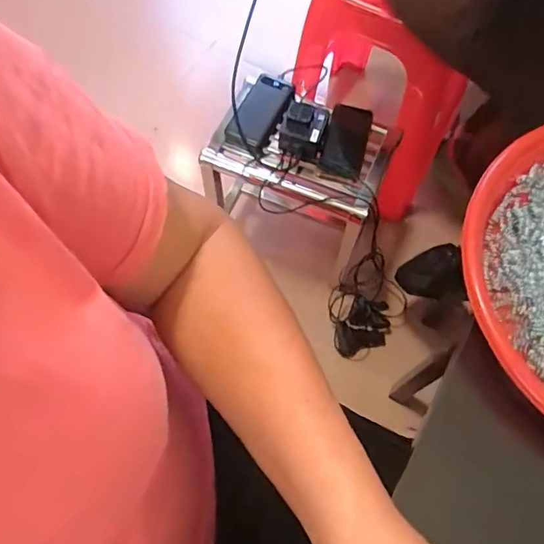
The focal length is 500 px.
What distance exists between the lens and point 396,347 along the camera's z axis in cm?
107.6

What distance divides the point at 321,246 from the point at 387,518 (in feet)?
3.283

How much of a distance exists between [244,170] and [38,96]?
68.0 cm

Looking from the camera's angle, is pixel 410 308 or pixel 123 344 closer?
pixel 123 344

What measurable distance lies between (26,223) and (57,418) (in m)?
0.079

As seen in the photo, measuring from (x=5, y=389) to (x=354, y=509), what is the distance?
0.160 metres

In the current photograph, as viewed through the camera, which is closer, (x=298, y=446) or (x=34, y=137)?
(x=34, y=137)

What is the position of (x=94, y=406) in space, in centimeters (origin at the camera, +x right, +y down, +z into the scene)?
(-7.7, 5.8, 21.4)

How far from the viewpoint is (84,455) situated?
209 mm

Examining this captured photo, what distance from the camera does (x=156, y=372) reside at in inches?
10.39

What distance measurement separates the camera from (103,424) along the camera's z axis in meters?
0.218

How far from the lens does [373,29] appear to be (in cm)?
85.7

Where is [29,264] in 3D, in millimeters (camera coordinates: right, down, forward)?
(-99, -3, 205)

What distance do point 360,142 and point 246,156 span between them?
28.2 cm

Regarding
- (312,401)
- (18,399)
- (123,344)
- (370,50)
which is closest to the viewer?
(18,399)

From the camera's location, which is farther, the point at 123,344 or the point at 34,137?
the point at 123,344

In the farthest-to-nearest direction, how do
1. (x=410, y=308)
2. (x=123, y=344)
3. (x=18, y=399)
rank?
(x=410, y=308) > (x=123, y=344) > (x=18, y=399)

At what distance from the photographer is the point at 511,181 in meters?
0.351

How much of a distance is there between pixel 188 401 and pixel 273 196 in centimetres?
59.6

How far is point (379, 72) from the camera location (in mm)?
1325

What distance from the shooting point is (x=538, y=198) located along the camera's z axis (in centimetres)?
33.8

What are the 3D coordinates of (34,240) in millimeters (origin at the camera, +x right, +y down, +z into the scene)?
(-97, -12, 207)

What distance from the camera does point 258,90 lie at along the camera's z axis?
3.137 feet
